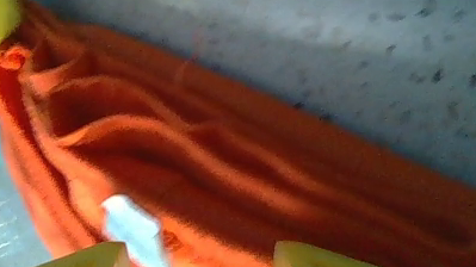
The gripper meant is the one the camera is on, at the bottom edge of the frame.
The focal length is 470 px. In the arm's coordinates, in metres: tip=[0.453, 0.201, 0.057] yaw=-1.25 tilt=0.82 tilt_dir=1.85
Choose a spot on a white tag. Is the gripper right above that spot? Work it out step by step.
White tag: at (129, 224)
Going straight down, the gripper lands at: (276, 211)
Error right in the picture: about -0.036 m
Error up in the picture: about -0.016 m
Picture right, in the arm's axes = (cos(yaw), sin(yaw)) = (cos(-1.25), sin(-1.25)) = (0.315, -0.949)
Picture up, in the arm's axes = (-sin(yaw), cos(yaw)) = (0.949, 0.315)
Move = error right * picture right + error up * picture up = -0.036 * (0.315, -0.949) + (-0.016) * (0.949, 0.315) = (-0.027, 0.029) m
Goal = tip + move = (0.453, 0.201) + (-0.027, 0.029) = (0.426, 0.230) m
Distance to move = sqrt((-0.027)^2 + 0.029^2) = 0.040 m
Lined up (within 0.02 m)? 0.040 >= 0.02, so no
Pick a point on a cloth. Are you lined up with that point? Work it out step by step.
Cloth: at (105, 116)
Going straight down, the gripper lands at: (276, 211)
Error right in the picture: about -0.064 m
Error up in the picture: about 0.002 m
Picture right, in the arm's axes = (cos(yaw), sin(yaw)) = (cos(-1.25), sin(-1.25)) = (0.315, -0.949)
Picture up, in the arm's axes = (-sin(yaw), cos(yaw)) = (0.949, 0.315)
Move = error right * picture right + error up * picture up = -0.064 * (0.315, -0.949) + 0.002 * (0.949, 0.315) = (-0.018, 0.061) m
Goal = tip + move = (0.453, 0.201) + (-0.018, 0.061) = (0.435, 0.262) m
Distance to move = sqrt((-0.018)^2 + 0.061^2) = 0.064 m
Lined up (within 0.02 m)? 0.064 >= 0.02, so no
